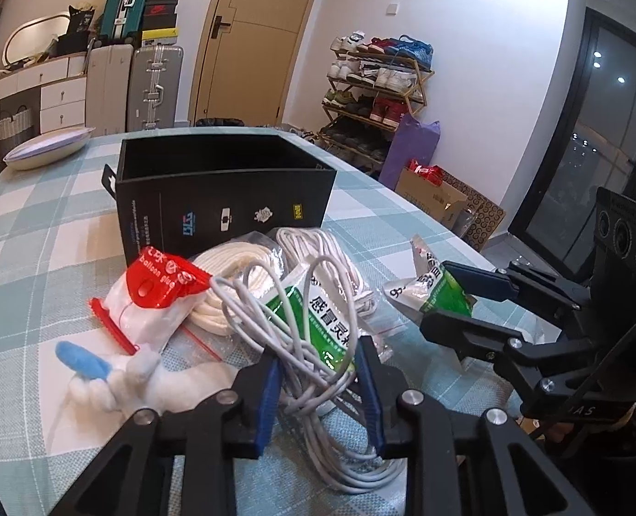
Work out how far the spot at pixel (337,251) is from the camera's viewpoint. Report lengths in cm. approximately 22.9 centimeters
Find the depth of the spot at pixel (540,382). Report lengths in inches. approximately 3.2 inches
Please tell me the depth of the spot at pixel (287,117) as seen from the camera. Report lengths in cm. approximately 255.5 centimeters
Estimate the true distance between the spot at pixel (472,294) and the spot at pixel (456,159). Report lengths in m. approximately 1.495 meters
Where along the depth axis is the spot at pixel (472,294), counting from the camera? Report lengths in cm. approximately 17.2 centimeters
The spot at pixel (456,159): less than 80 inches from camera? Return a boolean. true
